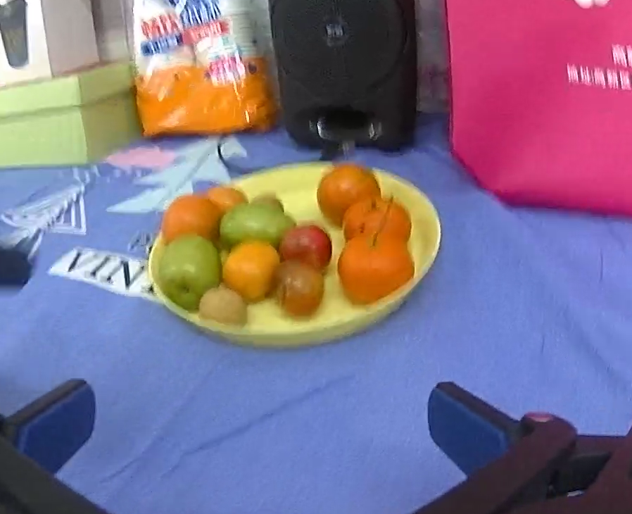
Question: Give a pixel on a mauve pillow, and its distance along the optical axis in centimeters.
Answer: Not in this picture.

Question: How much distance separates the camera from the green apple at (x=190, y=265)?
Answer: 30.5 cm.

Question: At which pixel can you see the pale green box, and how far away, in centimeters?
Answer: (x=29, y=126), 52.0 cm

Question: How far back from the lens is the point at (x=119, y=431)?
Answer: 23.3 cm.

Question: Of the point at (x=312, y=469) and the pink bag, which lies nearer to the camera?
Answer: The point at (x=312, y=469).

